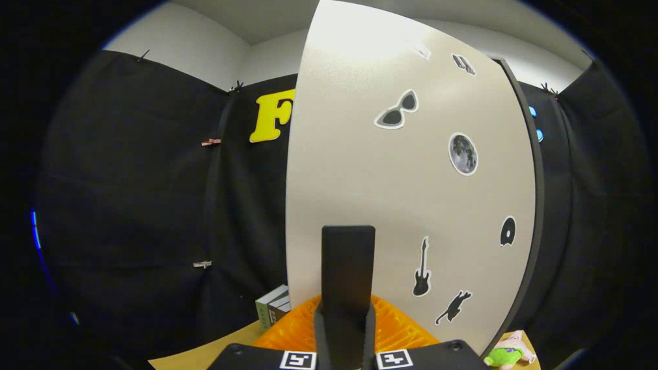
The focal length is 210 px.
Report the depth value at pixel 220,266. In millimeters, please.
~927 mm
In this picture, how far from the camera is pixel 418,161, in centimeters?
~16.0 cm
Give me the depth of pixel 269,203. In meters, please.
~0.869 m
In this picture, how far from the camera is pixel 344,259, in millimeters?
~115 mm
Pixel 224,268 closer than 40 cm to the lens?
No
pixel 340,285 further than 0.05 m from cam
Yes
